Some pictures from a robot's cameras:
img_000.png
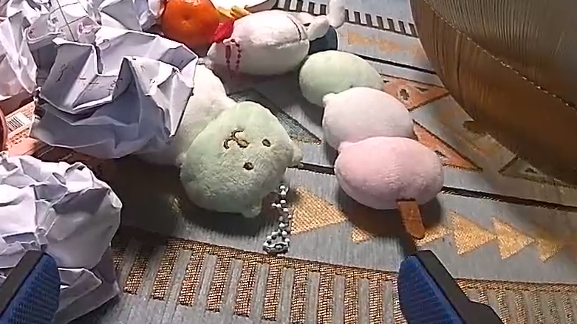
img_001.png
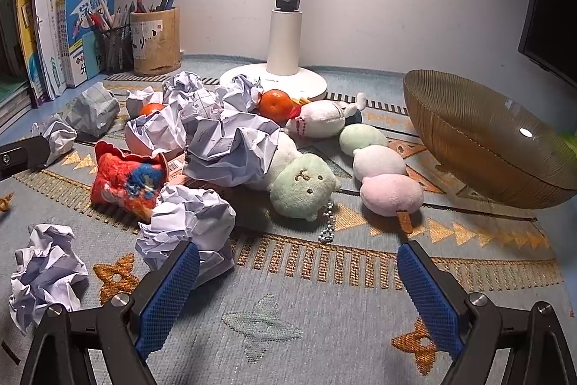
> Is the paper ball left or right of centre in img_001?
Left
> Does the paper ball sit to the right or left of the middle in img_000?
Left
